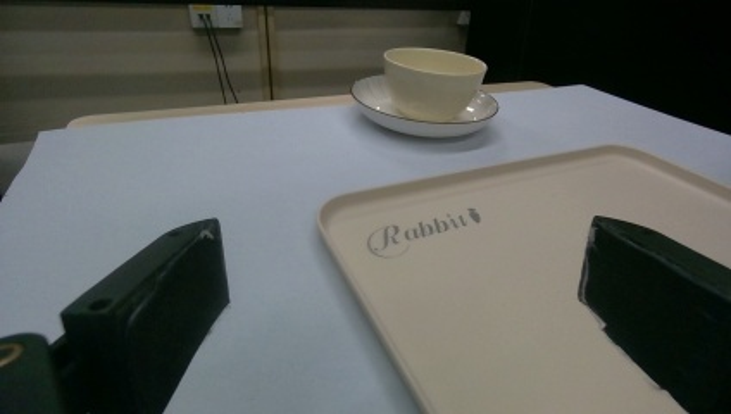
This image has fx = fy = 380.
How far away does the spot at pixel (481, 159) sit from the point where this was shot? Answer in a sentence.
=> The spot at pixel (481, 159) has a depth from the camera of 0.40 metres.
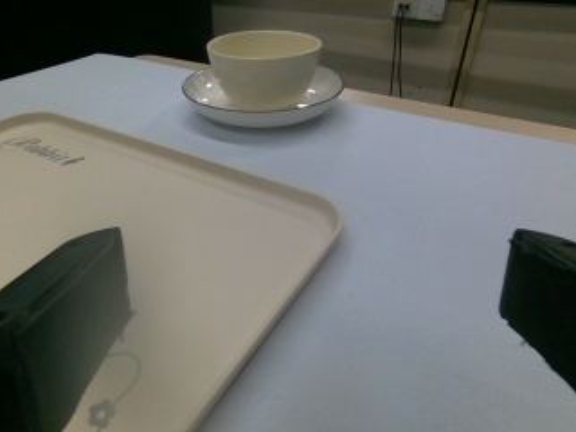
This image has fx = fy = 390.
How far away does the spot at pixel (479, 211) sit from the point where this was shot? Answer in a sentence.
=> The spot at pixel (479, 211) has a depth from the camera of 0.29 metres.
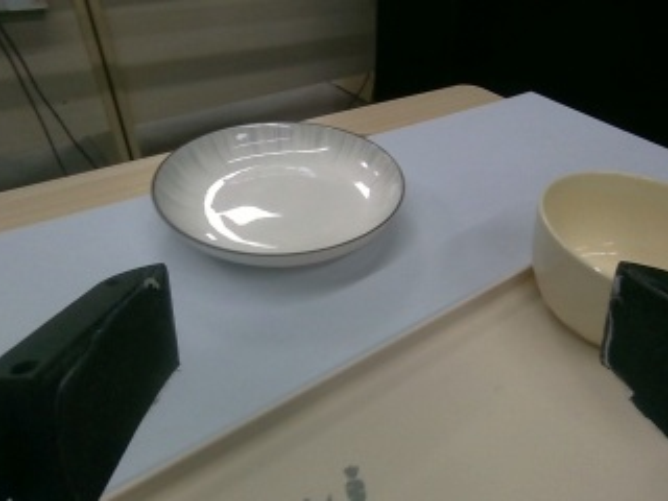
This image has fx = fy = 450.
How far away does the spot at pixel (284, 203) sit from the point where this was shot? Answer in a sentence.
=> The spot at pixel (284, 203) has a depth from the camera of 0.35 metres.
